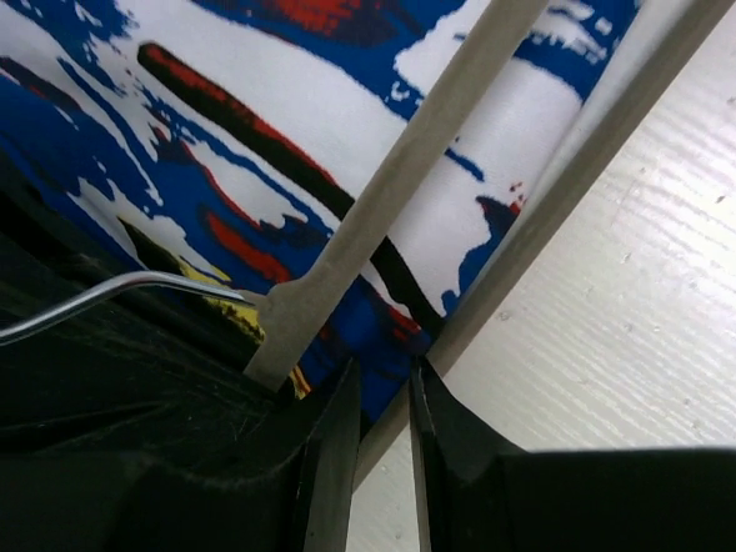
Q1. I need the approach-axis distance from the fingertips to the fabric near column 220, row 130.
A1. around 0.067 m

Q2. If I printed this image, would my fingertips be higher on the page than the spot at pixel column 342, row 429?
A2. yes

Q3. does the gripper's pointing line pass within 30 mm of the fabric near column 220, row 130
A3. no

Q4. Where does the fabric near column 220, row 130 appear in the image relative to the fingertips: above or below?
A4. above

